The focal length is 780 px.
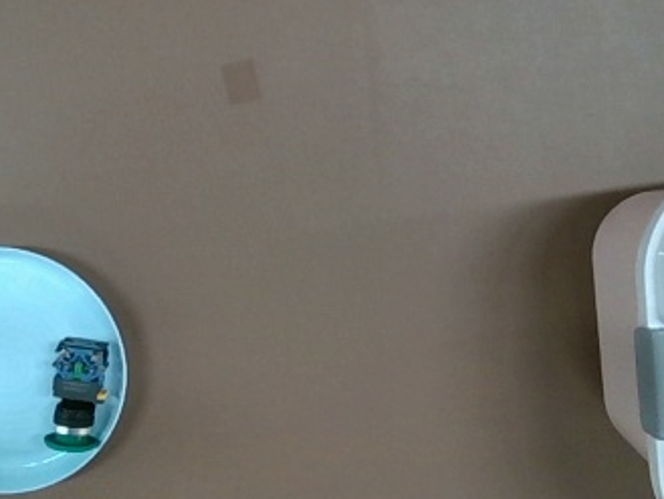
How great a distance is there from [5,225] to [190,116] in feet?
0.524

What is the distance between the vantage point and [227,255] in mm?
580

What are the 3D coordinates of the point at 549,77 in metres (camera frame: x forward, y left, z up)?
(0.587, -0.160, 0.126)

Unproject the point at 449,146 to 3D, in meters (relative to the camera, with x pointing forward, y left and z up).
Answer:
(0.586, -0.086, 0.076)

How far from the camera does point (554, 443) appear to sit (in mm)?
620

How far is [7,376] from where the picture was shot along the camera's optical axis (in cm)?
57.3

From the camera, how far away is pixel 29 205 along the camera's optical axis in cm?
56.3

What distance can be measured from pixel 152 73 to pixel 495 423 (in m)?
0.370

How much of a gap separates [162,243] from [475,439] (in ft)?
0.930

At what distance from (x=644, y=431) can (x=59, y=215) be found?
421 mm

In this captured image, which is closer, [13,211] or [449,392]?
[13,211]

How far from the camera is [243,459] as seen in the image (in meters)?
0.599

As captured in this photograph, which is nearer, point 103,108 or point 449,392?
point 103,108

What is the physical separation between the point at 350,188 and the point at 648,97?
9.15 inches

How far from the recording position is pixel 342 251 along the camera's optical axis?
588mm

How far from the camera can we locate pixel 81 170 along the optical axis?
0.564 metres

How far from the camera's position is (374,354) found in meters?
0.599

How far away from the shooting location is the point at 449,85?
0.581 meters

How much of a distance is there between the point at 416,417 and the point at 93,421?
0.245 metres

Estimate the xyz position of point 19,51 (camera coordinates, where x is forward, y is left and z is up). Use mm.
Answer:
(550, 226, 143)
